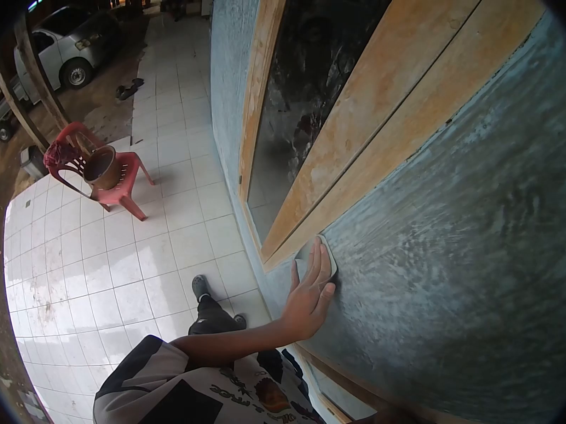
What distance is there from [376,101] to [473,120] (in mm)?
107

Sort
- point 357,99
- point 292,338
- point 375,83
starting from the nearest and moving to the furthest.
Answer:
point 375,83, point 357,99, point 292,338

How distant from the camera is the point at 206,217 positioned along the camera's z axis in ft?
5.369

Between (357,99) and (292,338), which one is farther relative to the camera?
(292,338)

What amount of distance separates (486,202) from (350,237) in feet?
0.676

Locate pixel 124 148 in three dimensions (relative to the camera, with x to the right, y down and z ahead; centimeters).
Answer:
(-146.9, -60.0, 156.6)

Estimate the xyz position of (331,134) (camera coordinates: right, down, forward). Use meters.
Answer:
(0.065, -0.105, 0.278)

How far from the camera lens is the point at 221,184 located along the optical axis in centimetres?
176.2

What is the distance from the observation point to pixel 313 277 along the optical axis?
37.4cm

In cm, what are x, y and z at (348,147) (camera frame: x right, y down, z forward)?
(8.1, -8.0, 25.3)

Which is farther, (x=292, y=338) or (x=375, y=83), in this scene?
(x=292, y=338)

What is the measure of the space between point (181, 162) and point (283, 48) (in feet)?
5.544

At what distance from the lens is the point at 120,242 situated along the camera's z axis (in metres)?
1.403

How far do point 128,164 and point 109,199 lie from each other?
275 millimetres

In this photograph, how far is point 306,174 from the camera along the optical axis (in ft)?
1.259

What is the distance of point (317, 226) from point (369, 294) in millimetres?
162

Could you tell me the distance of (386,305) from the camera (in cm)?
24.6

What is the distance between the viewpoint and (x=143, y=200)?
5.087 ft

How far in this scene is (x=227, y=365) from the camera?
1.076 ft

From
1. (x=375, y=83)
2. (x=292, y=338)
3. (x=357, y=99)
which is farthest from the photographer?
(x=292, y=338)

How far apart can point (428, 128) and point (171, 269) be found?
65.96 inches

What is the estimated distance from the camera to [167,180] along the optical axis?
166.8 centimetres
